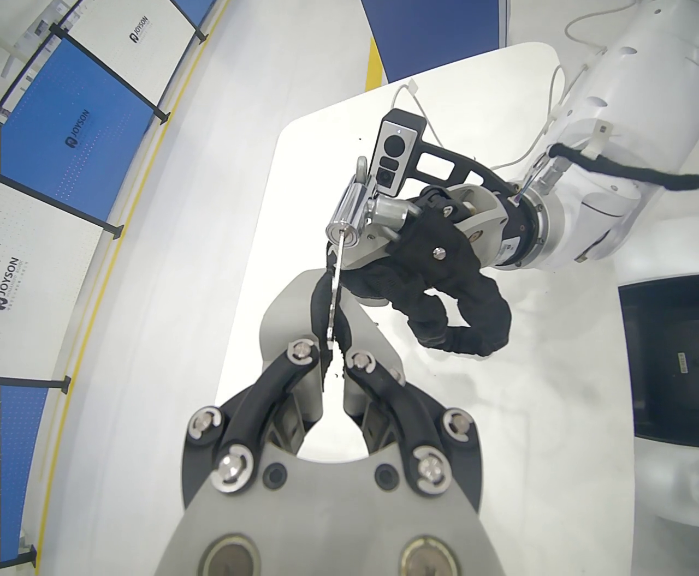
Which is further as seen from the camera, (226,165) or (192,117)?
(192,117)

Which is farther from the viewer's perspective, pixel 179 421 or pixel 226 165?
pixel 226 165

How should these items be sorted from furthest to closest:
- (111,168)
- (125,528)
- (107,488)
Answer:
(111,168) → (107,488) → (125,528)

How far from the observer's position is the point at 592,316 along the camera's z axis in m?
0.284

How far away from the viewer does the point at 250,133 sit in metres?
1.893

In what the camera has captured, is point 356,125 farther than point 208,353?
No

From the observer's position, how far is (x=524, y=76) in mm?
414

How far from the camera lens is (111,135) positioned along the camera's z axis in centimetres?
232.8

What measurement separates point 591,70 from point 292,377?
1.128 feet

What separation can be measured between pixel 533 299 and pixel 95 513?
2556 millimetres

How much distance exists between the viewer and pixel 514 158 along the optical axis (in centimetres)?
38.2

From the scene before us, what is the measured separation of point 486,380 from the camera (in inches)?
12.33

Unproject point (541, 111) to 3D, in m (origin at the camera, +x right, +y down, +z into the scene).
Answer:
(0.327, -0.284, 0.383)

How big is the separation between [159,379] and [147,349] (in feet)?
0.878

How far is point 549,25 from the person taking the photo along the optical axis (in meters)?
1.123

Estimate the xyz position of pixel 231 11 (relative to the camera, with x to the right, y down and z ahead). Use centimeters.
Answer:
(-133.4, -366.6, 311.1)

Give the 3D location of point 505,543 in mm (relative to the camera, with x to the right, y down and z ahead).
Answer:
(184, 271, 255)

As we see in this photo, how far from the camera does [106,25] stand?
2178 mm

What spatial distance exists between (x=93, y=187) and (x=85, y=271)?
0.773 m

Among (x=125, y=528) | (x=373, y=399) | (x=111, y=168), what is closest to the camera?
(x=373, y=399)

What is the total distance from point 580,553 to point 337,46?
100.32 inches

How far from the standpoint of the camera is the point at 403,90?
527 millimetres
